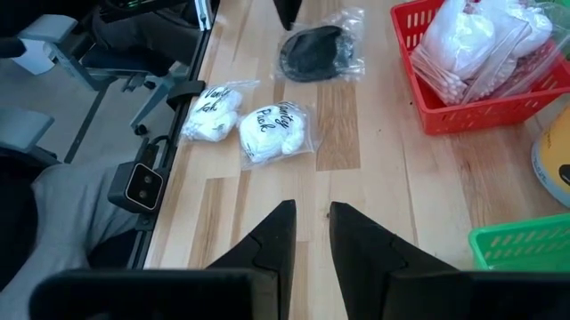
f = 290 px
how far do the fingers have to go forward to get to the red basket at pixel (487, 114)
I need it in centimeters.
Looks like 15.4cm.

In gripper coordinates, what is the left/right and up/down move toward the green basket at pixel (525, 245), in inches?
It's 6.2in right and 2.8in down.

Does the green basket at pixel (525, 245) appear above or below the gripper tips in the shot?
The green basket at pixel (525, 245) appears below the gripper tips in the shot.

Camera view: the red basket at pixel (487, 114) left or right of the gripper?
Going by the photo, right.

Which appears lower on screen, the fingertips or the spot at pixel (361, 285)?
The spot at pixel (361, 285) is lower in the photo.

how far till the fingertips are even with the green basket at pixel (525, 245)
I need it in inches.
About 2.8in, forward only.

